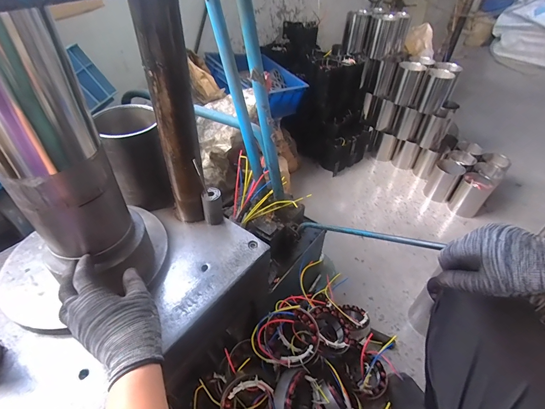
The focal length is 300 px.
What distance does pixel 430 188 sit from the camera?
4.603 ft

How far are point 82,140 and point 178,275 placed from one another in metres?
0.271

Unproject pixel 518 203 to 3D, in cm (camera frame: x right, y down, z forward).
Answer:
(111.9, -0.5, 137.1)

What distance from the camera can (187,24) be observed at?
102.9cm

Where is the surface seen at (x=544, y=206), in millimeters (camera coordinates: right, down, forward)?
(1238, 7, 1372)

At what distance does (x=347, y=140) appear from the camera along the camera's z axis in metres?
1.459

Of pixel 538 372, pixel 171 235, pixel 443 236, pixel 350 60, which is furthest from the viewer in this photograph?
pixel 350 60

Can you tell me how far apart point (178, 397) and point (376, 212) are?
1008mm

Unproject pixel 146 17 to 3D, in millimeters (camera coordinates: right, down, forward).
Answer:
(-160, -239, 385)

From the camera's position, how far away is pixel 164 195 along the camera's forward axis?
0.629 meters

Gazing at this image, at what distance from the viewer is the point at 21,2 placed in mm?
231

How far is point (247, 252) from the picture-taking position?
58.1 centimetres

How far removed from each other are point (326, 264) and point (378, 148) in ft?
2.774

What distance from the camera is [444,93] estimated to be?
4.478 ft

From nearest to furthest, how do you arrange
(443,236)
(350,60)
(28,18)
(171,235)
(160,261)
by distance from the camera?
(28,18), (160,261), (171,235), (443,236), (350,60)

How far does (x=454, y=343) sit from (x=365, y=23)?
4.576ft

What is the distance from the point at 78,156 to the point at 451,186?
4.536ft

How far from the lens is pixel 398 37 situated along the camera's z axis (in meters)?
1.469

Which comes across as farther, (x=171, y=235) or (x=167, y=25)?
(x=171, y=235)

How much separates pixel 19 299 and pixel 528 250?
709 mm

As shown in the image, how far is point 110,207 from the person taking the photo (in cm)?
44.2

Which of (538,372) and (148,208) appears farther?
(148,208)

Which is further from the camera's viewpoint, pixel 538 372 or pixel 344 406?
pixel 344 406
